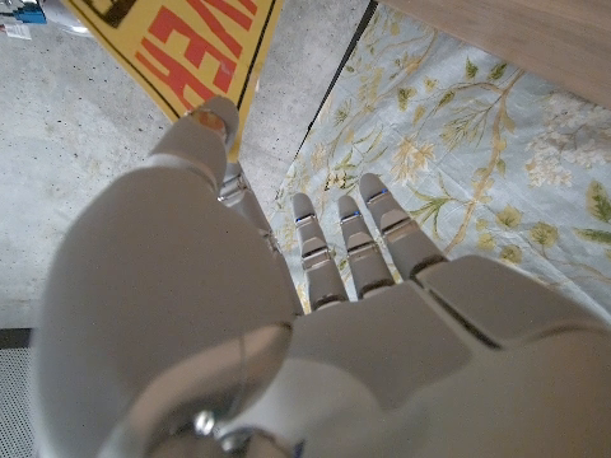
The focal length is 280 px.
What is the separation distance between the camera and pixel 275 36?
803 mm

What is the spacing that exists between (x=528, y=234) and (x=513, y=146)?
0.126 metres

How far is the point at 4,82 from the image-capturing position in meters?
0.638

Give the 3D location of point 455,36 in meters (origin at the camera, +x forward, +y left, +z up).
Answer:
(0.534, -0.270, 0.321)

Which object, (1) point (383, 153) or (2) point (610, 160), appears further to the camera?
(1) point (383, 153)

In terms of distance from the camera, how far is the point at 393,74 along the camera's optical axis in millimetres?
666

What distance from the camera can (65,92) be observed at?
0.697 metres

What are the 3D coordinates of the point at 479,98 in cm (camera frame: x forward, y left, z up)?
(50.5, -29.7, 20.5)

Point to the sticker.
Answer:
[180,45]

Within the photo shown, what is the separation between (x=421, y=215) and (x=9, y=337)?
1.569m

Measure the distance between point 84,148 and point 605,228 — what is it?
3.629 feet

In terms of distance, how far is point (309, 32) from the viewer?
82.7 centimetres

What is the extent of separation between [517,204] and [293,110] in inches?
28.57

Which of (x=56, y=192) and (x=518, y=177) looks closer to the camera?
(x=518, y=177)

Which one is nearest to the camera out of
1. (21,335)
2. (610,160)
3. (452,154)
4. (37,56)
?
(610,160)

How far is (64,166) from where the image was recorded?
0.800 metres

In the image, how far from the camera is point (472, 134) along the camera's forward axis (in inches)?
19.52

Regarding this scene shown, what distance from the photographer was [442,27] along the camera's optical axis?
1.777 ft
